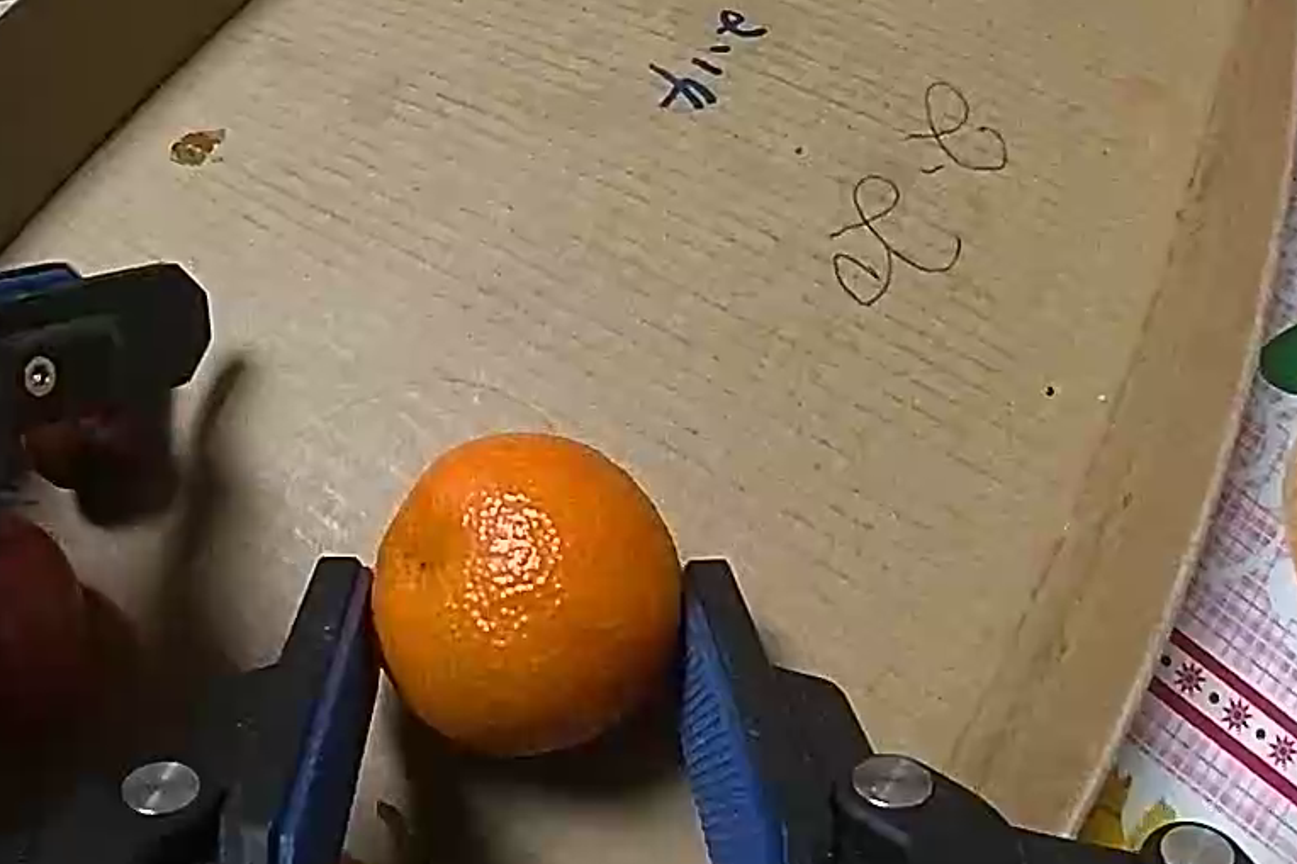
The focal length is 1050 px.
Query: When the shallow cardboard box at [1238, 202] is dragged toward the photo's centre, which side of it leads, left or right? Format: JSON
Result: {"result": "left"}
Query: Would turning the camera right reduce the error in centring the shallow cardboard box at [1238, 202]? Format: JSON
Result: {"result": "yes"}
